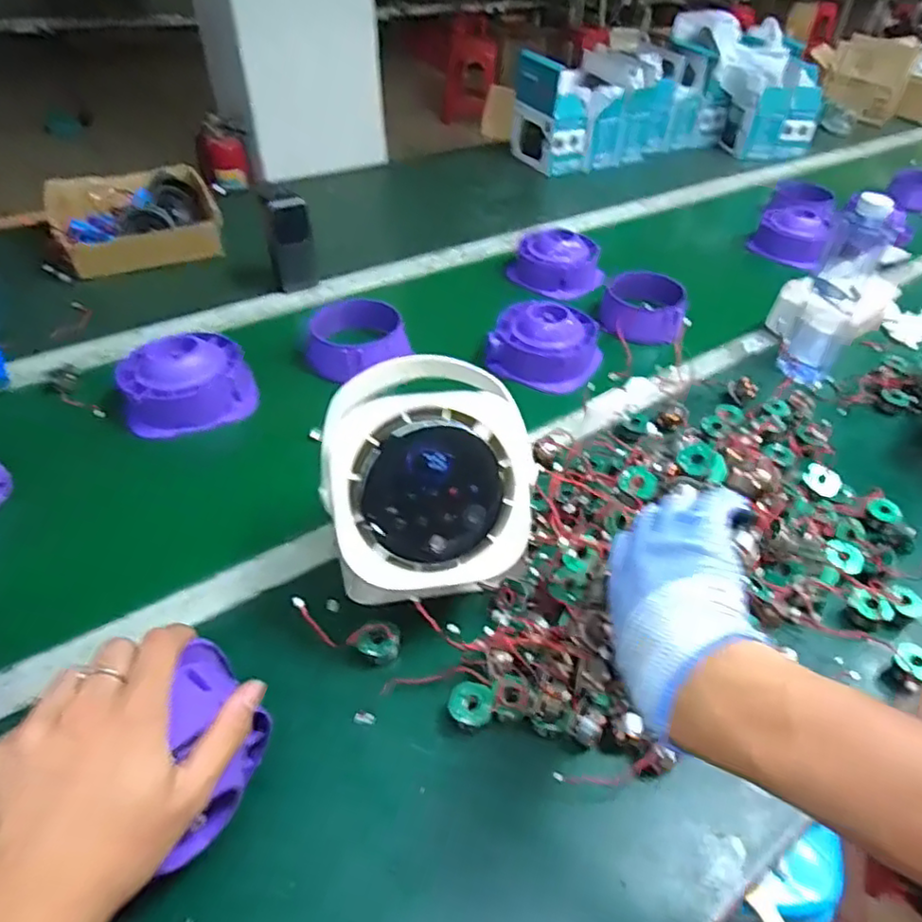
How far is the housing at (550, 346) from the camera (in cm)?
81.1
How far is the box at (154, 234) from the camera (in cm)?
96.4
